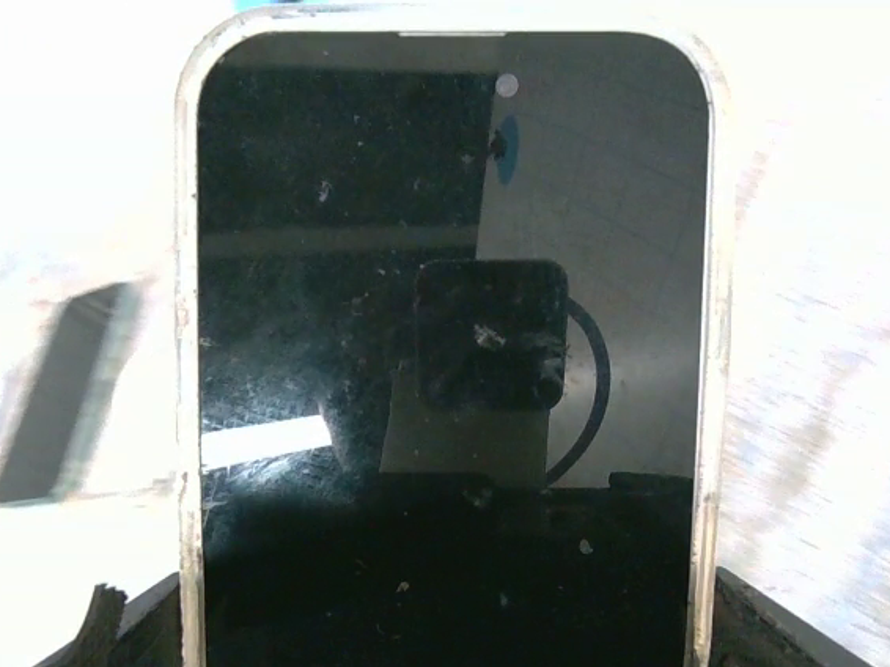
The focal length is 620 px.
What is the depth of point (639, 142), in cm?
8.0
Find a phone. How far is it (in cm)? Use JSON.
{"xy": [452, 258], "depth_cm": 8.0}
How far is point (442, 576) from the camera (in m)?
0.082
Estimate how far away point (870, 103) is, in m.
0.238
